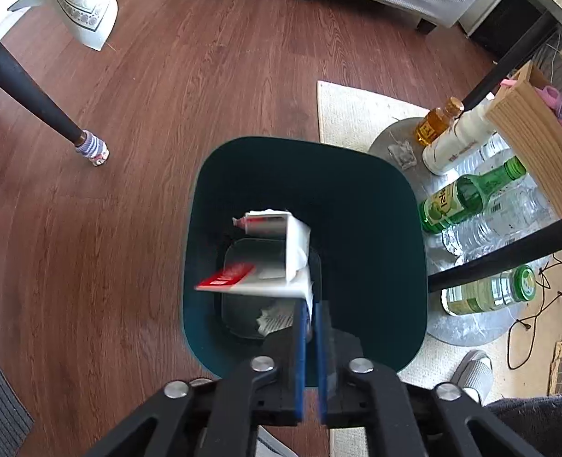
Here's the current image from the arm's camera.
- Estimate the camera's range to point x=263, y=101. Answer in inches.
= 24.8
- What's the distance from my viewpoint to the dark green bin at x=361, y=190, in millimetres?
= 329
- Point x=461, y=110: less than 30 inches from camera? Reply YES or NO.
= YES
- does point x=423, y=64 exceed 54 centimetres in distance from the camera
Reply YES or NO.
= YES
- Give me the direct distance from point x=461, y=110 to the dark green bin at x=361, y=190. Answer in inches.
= 11.1
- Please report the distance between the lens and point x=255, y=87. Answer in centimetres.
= 64.0
